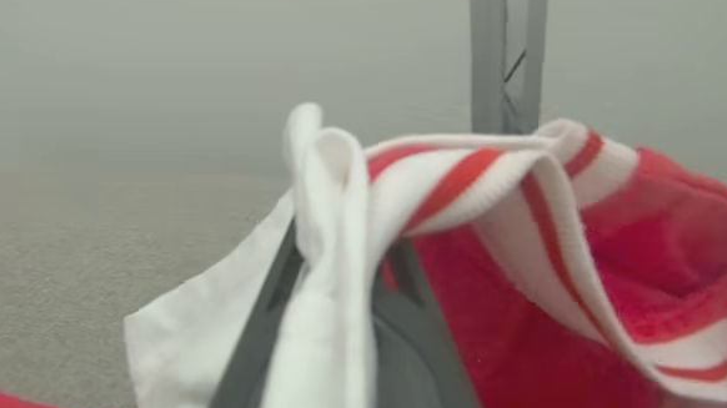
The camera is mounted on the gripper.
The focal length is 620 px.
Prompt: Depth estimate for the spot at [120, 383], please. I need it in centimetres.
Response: 28.7 centimetres.

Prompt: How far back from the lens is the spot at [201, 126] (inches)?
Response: 29.8 inches.

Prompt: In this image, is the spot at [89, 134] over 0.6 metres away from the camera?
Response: Yes.

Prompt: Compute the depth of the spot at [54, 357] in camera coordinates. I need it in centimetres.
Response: 30.3 centimetres.

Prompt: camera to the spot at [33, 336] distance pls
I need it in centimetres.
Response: 31.9 centimetres.

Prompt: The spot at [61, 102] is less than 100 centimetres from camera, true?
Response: Yes.

